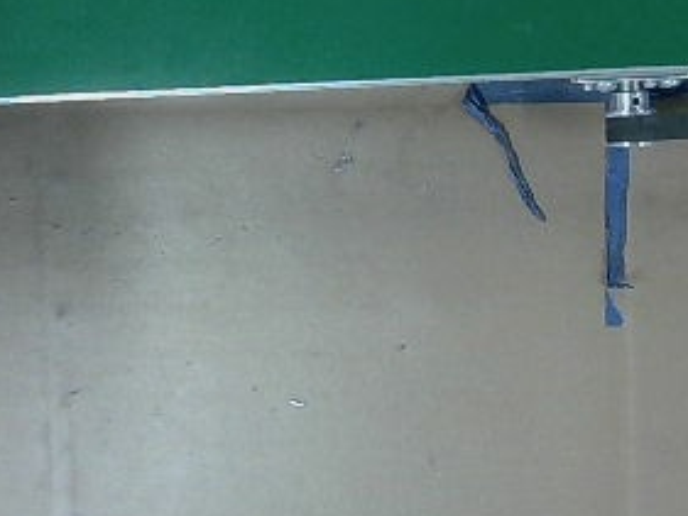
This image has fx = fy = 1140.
- Work out how far point x=640, y=157 is from the camera's viewpoint.
- 0.476 m
- What's nearer the camera in this picture, point x=549, y=45 or point x=165, y=201?
- point x=549, y=45
- Determine the distance from point x=165, y=201 to point x=204, y=394.
- 0.087 m
- Between point x=588, y=6 and point x=586, y=456, which is at greater depth?
- point x=586, y=456
- What's the depth to point x=329, y=191?
- 0.499 m
